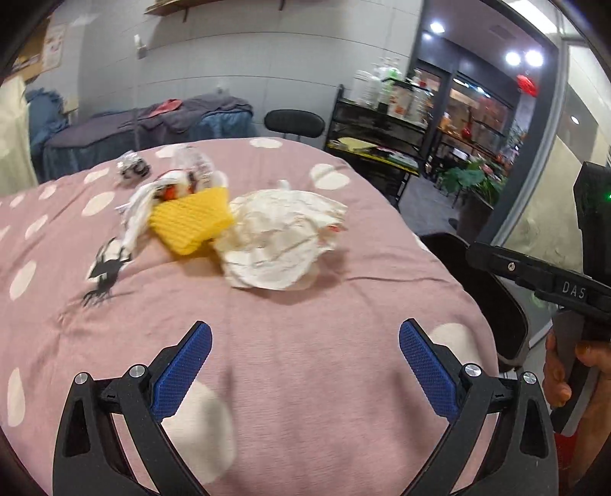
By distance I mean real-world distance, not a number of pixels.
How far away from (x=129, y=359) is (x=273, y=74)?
142.6cm

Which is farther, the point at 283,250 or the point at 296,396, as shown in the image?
the point at 283,250

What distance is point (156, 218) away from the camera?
0.203m

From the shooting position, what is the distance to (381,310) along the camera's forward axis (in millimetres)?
182

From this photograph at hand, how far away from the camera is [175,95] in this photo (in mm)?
1145

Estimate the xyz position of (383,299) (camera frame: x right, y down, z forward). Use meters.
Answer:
(0.067, 0.038, 0.193)

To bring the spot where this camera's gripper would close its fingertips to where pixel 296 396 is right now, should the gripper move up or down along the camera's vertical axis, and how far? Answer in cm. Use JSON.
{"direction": "down", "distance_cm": 4.9}

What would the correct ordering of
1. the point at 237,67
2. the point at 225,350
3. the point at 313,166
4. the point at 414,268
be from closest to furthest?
the point at 225,350, the point at 414,268, the point at 313,166, the point at 237,67

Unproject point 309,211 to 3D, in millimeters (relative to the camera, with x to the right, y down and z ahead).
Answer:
(3, -41, 215)

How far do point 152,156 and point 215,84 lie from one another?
1.151 metres

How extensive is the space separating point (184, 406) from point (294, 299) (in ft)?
0.406

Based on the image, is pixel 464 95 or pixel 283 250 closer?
pixel 283 250

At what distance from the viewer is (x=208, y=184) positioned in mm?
254

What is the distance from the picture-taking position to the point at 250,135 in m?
1.090

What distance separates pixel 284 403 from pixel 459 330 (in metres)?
0.150

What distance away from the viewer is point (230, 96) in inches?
40.82

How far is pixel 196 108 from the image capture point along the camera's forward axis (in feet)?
2.380

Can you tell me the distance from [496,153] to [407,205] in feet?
9.426

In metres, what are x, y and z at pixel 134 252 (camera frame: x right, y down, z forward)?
(-0.176, -0.004, 0.194)

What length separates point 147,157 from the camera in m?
0.368

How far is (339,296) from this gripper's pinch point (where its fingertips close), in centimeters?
7.6

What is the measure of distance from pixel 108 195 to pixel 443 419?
50.2 cm

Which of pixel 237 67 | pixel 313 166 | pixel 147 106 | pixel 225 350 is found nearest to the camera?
pixel 225 350

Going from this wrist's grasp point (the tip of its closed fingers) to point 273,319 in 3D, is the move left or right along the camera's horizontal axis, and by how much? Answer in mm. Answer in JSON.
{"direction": "left", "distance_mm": 25}

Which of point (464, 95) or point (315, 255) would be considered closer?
point (315, 255)

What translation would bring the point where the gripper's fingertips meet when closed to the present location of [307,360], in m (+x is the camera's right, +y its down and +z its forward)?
(0.001, 0.033, 0.012)

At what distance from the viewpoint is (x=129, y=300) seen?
15.1cm
